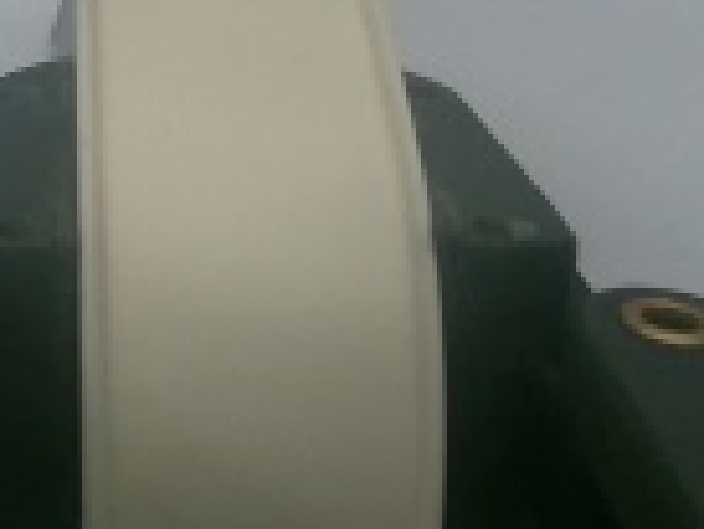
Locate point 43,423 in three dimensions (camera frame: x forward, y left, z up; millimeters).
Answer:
(79, 22, -11)

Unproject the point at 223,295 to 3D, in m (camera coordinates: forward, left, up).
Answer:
(0.075, 0.009, -0.002)

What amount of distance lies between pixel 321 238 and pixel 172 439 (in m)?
0.017

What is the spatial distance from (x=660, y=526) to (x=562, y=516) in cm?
1.6

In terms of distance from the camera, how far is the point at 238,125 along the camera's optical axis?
0.081 metres

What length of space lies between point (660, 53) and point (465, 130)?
0.124 meters

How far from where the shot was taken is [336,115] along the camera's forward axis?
0.083 meters

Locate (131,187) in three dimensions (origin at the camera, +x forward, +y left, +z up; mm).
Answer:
(77, 16, 5)

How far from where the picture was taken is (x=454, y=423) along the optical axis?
0.278 feet

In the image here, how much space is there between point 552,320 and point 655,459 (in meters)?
0.018

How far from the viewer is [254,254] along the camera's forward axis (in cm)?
7.6

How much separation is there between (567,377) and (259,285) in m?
0.022

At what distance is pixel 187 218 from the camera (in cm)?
7.7

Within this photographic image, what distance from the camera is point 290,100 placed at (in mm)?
83

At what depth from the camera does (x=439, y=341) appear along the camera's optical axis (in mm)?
77

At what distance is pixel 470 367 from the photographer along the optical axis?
0.084 meters

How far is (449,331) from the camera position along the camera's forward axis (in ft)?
0.271
